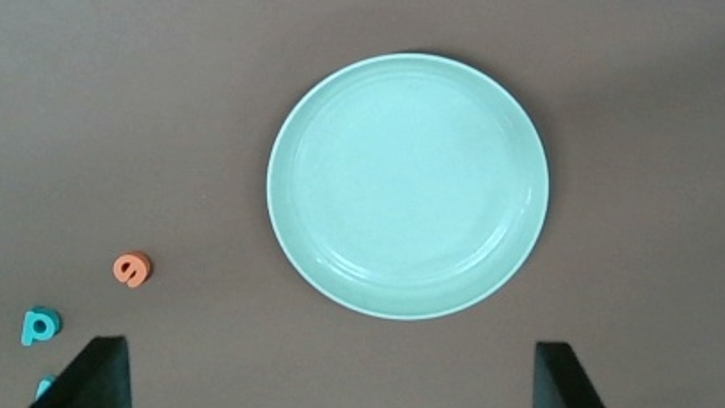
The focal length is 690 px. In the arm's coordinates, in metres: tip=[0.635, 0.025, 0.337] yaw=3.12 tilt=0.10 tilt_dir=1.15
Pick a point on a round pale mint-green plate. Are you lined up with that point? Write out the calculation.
Round pale mint-green plate: at (408, 173)
Where the gripper would land: (380, 94)
Gap right in the image ~ 0.019 m
Gap up in the image ~ -0.060 m
Image right, in the arm's axes = (cos(yaw), sin(yaw)) = (cos(3.12), sin(3.12)) = (-1.000, 0.022)
Image up, in the arm's axes = (-sin(yaw), cos(yaw)) = (-0.022, -1.000)
Move = gap right * image right + gap up * image up = 0.019 * (-1.000, 0.022) + (-0.060) * (-0.022, -1.000) = (-0.018, 0.060) m
Goal = tip + move = (0.635, 0.025) + (-0.018, 0.060) = (0.617, 0.085) m
Length of the move = sqrt((-0.018)**2 + 0.060**2) = 0.063 m
Lined up (within 0.02 m)? 0.063 >= 0.02, so no
